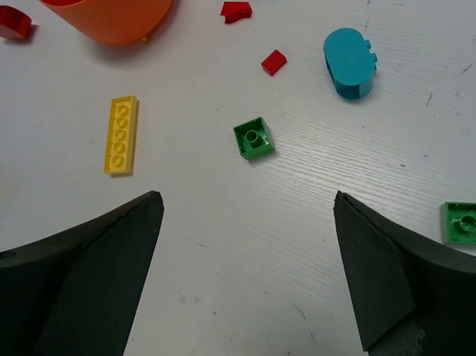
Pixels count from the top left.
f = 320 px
With only the camera's flash as light, would the yellow lego brick seen at column 117, row 158 receive more flash light than the green brick seen at column 467, row 221? Format: JSON
=> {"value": "no"}
If you faced the camera, which of your ears, right or left, would be nearer to the yellow lego brick seen at column 117, row 158? Format: JSON
=> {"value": "right"}
Turning the photo 90 degrees so its left edge becomes the bottom, would the green brick seen at column 467, row 221 be above or below the gripper? Format: JSON
=> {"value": "above"}
If the arm must stay on the far side of the yellow lego brick seen at column 117, row 158 from the green brick seen at column 467, row 221, which side of the yellow lego brick seen at column 117, row 158 should it be on, left or right? Format: JSON
=> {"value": "left"}
